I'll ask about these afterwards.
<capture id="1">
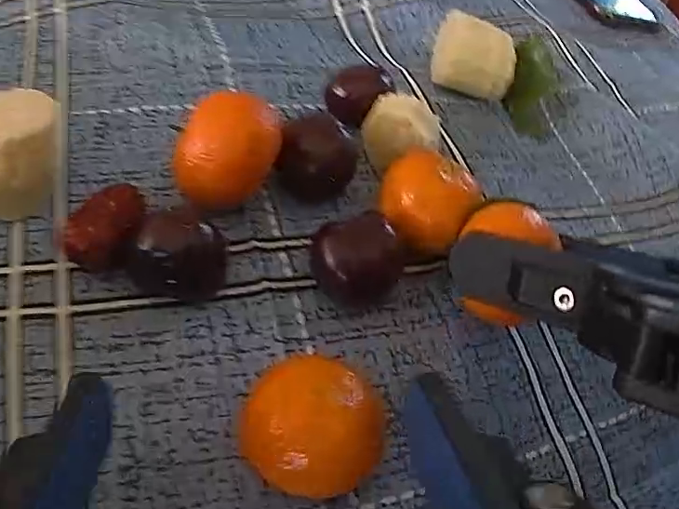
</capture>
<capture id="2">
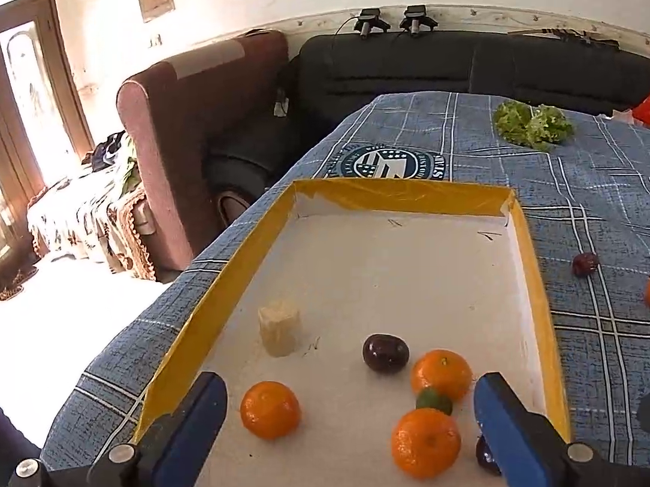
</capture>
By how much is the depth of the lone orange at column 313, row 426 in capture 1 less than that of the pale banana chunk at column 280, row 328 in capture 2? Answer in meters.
0.116 m
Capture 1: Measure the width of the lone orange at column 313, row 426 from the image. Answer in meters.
0.034 m
